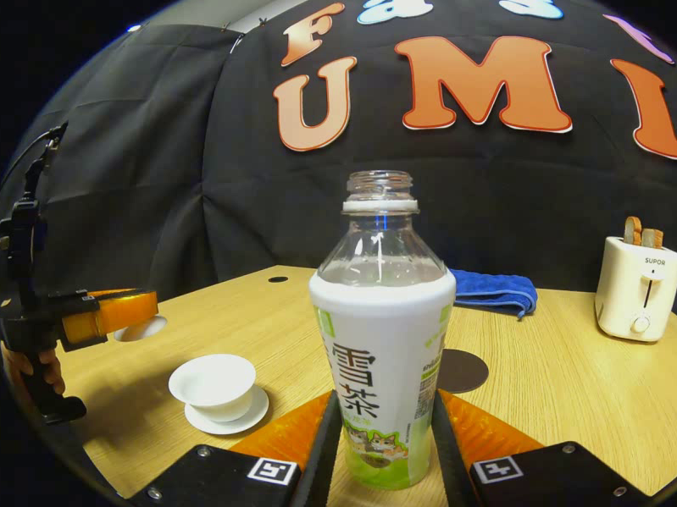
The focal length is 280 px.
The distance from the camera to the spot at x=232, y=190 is 81 cm.
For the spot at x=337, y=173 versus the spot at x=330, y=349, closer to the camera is the spot at x=330, y=349.
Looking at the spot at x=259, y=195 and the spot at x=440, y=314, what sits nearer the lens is the spot at x=440, y=314.
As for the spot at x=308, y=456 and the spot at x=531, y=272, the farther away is the spot at x=531, y=272.
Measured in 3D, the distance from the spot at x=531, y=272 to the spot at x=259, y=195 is 74 cm.
